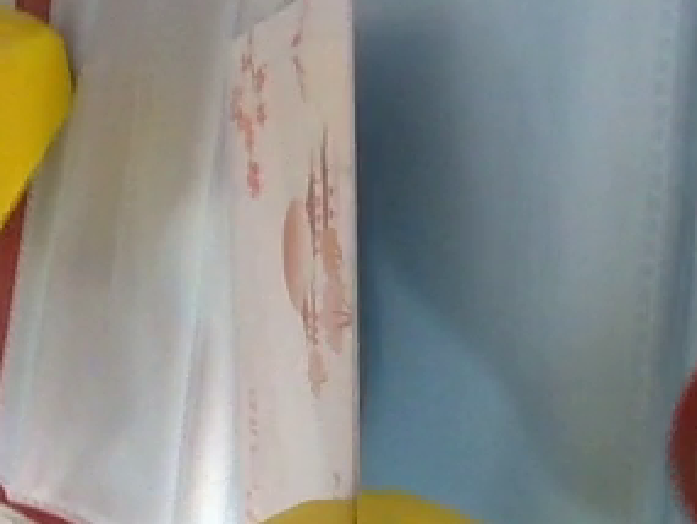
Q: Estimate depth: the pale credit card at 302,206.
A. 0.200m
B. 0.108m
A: B
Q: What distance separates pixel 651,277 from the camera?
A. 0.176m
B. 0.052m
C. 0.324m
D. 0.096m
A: D
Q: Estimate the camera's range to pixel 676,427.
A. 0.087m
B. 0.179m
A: A
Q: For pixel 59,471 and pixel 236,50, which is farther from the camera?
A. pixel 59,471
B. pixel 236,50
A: A
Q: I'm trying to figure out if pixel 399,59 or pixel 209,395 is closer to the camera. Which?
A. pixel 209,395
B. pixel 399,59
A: B
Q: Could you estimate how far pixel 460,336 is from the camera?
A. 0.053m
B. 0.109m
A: B
